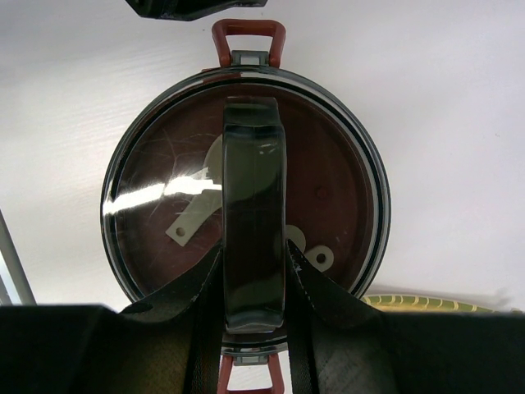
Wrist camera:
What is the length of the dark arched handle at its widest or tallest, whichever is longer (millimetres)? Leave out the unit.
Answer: 89
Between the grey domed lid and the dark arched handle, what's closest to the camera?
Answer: dark arched handle
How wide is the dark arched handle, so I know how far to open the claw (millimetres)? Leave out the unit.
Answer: 21
